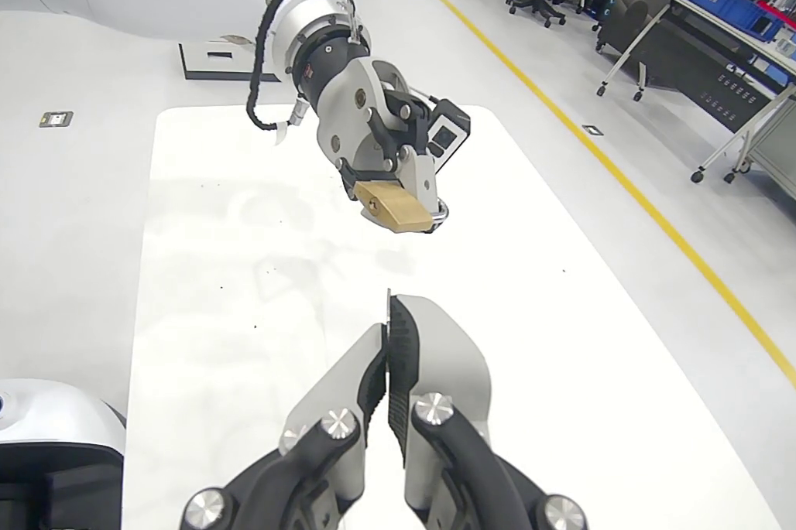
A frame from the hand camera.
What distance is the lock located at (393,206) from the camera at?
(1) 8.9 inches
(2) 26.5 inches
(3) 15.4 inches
(1) 8.9 inches
